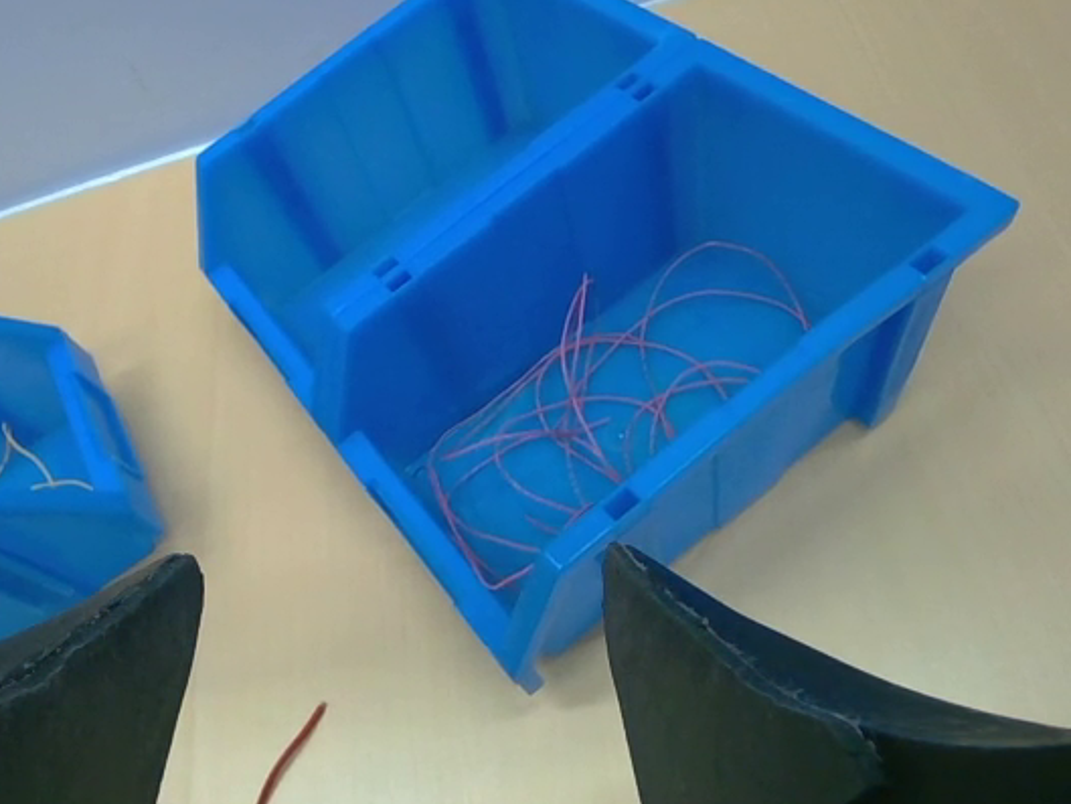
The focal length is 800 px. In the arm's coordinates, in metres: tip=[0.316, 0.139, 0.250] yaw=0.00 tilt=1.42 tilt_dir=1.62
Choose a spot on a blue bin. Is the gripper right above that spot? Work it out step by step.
Blue bin: pixel (739, 229)
Going straight down, the gripper lands at: (590, 775)
Offset right in the picture ≈ 0.106 m
Offset up in the picture ≈ 0.235 m
Picture right, in the arm's axes = (cos(yaw), sin(yaw)) = (cos(0.00), sin(0.00)) = (1.000, 0.000)
Picture up, in the arm's axes = (-sin(yaw), cos(yaw)) = (0.000, 1.000)
Move = offset right × picture right + offset up × picture up = 0.106 × (1.000, 0.000) + 0.235 × (0.000, 1.000) = (0.106, 0.235) m
Target = tip + move = (0.316, 0.139) + (0.106, 0.235) = (0.422, 0.374) m
Distance to move = √(0.106² + 0.235²) = 0.258 m
Lined up (within 0.02 m)? 0.258 ≥ 0.02, so no
